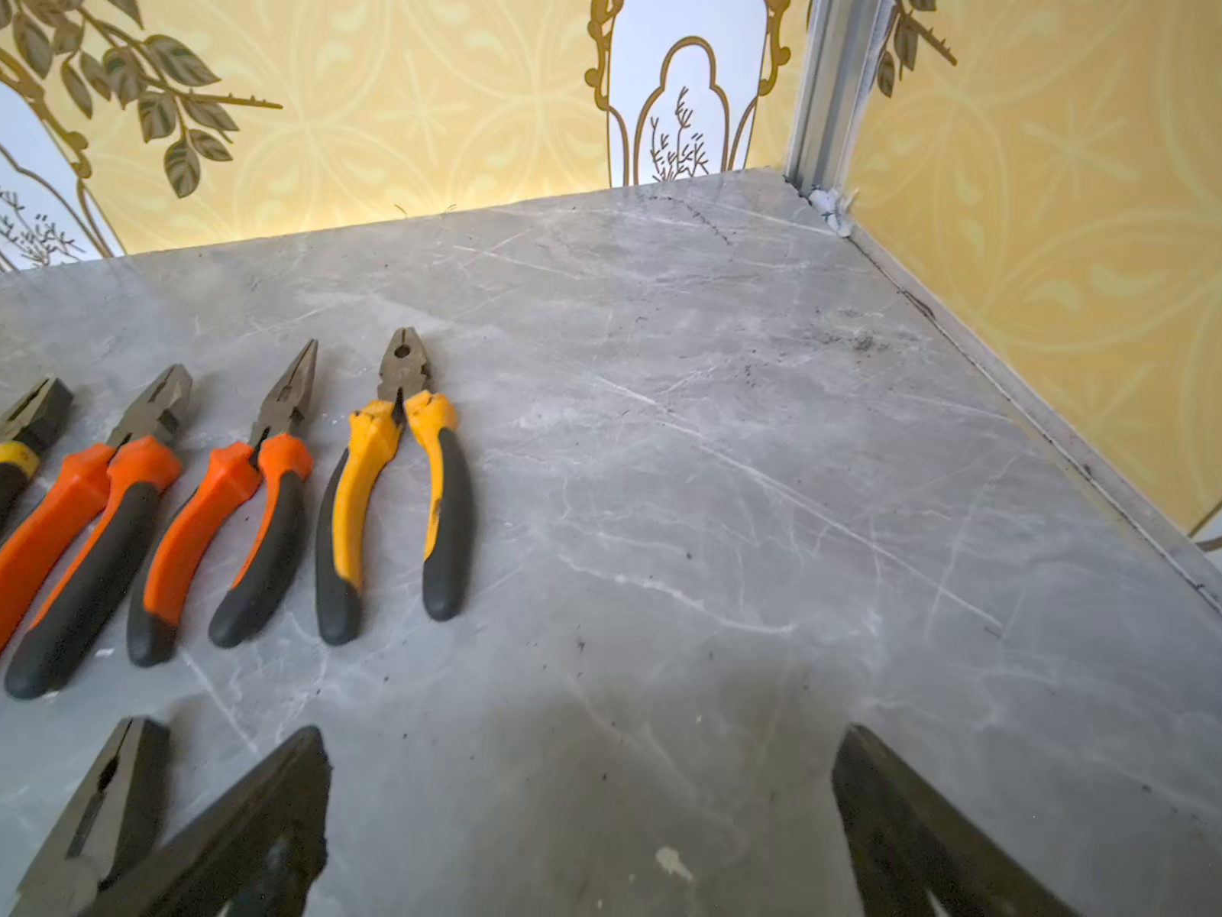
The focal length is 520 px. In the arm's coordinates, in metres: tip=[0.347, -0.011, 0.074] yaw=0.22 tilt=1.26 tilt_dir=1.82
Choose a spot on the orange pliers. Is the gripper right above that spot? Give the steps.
Orange pliers: at (114, 479)
Spot straight below the gripper: (593, 845)
Offset right in the image ≈ -0.208 m
Offset up in the image ≈ 0.122 m
Image right, in the arm's axes = (cos(yaw), sin(yaw)) = (cos(0.22), sin(0.22)) = (0.976, 0.218)
Image up, in the arm's axes = (-sin(yaw), cos(yaw)) = (-0.218, 0.976)
Move = offset right · image right + offset up · image up = -0.208 · (0.976, 0.218) + 0.122 · (-0.218, 0.976) = (-0.230, 0.074) m
New position = tip + move = (0.347, -0.011) + (-0.230, 0.074) = (0.117, 0.063) m
Distance to move = √((-0.230)² + 0.074²) = 0.242 m
Lined up (within 0.02 m)? 0.242 ≥ 0.02, so no
